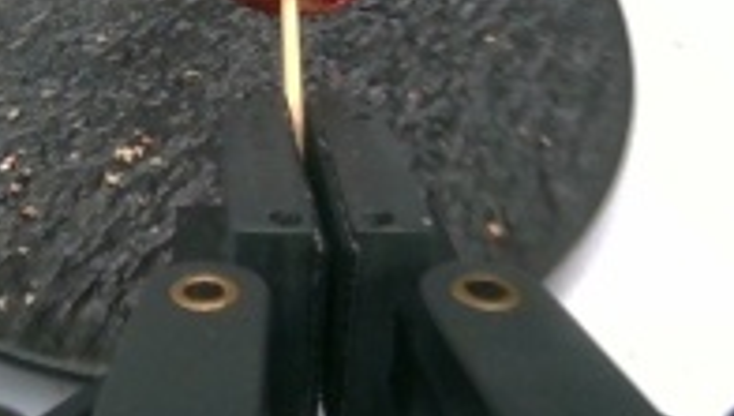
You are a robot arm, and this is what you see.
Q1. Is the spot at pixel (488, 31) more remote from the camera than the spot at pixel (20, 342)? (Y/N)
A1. Y.

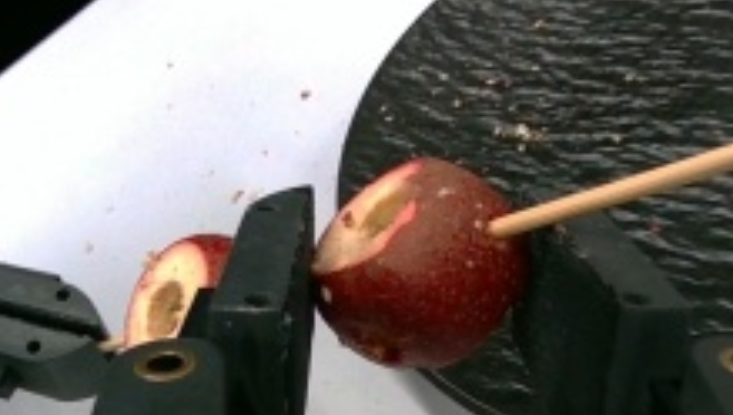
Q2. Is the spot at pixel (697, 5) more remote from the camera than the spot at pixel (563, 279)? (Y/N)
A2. Y.

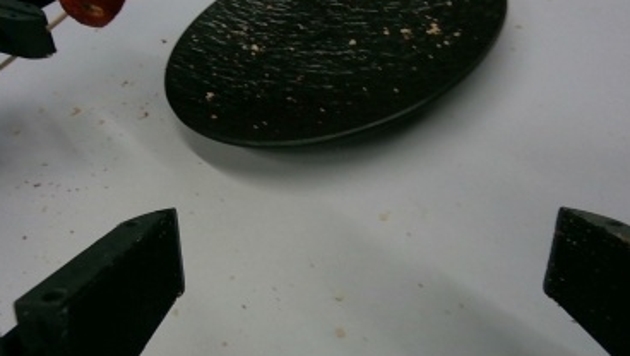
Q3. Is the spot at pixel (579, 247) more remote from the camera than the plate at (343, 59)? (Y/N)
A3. N.

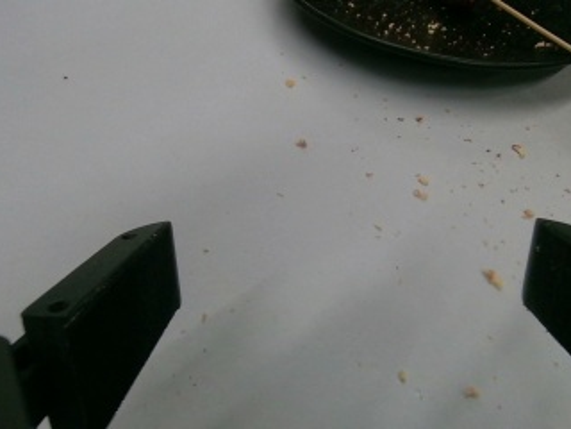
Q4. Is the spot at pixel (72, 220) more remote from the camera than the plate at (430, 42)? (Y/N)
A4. N.

